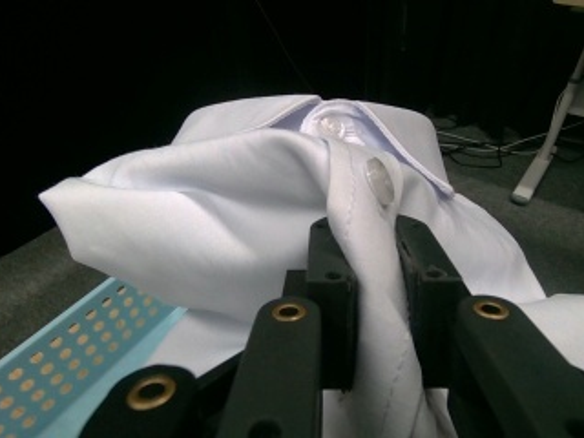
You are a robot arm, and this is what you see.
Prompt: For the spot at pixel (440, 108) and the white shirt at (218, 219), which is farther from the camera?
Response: The spot at pixel (440, 108)

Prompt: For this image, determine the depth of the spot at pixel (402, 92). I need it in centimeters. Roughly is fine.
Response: About 163 cm

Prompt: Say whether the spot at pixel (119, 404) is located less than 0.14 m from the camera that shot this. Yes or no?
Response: Yes

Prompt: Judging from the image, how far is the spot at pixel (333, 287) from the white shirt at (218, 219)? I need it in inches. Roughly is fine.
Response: About 3 in

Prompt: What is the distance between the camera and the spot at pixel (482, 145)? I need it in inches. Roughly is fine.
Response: About 73 in

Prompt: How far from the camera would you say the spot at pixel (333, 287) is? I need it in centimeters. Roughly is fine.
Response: About 8 cm

